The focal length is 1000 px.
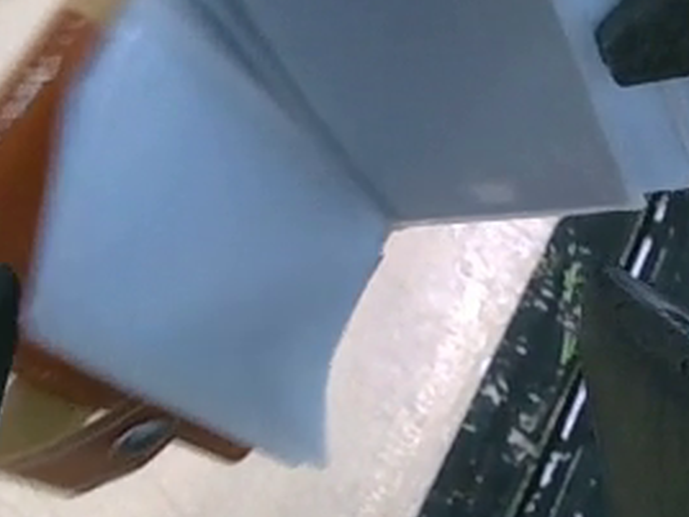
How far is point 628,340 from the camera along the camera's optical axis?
126mm

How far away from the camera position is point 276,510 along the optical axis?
15.04 inches

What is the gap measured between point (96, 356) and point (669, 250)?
34.9 cm

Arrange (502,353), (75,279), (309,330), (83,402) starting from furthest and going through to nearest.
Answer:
(502,353)
(309,330)
(83,402)
(75,279)

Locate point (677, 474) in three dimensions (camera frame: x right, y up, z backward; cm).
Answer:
(3.5, -2.3, -10.9)

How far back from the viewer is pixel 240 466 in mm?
380

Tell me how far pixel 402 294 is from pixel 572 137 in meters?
0.23

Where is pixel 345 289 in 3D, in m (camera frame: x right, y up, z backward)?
(0.000, -0.006, -0.206)

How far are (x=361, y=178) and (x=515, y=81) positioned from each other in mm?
45

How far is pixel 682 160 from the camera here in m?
0.18

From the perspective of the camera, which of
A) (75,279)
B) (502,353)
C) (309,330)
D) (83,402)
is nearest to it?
(75,279)

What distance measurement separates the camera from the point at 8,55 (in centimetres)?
37.6

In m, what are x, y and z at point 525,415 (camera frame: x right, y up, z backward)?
(0.074, -0.063, -0.419)

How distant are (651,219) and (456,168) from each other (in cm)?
28.3

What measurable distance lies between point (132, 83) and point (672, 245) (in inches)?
13.60

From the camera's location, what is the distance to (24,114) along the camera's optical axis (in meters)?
0.15

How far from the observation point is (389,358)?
40.4cm

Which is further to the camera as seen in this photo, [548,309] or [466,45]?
[548,309]

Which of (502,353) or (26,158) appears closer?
(26,158)

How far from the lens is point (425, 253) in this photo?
1.365 ft

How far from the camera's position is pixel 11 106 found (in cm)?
15.2

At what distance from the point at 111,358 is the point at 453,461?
0.899 ft
